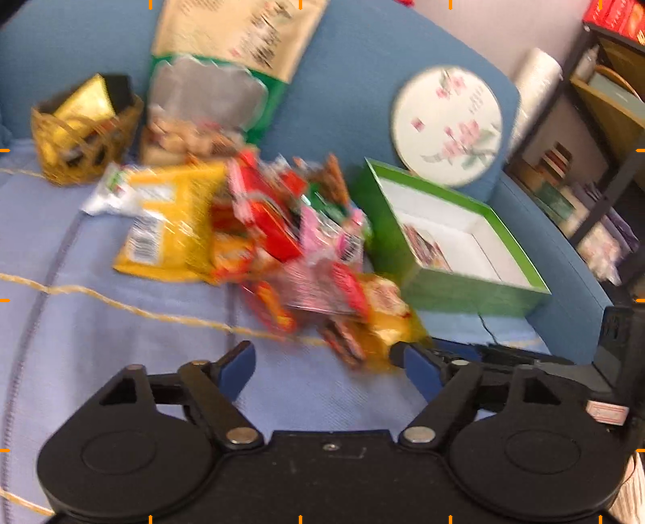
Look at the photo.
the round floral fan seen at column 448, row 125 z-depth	393 millimetres
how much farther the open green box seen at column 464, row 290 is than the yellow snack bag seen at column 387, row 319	70 millimetres
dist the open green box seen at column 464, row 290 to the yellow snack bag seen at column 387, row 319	123 millimetres
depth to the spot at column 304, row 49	306 millimetres
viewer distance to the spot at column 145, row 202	187 millimetres
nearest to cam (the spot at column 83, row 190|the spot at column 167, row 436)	The spot at column 167, row 436
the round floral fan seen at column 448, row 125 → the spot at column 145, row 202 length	416 millimetres
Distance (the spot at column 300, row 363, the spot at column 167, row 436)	167 millimetres
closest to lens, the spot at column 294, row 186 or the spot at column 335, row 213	The spot at column 294, row 186
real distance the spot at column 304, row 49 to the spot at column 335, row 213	227 millimetres
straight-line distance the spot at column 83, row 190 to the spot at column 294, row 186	230 millimetres
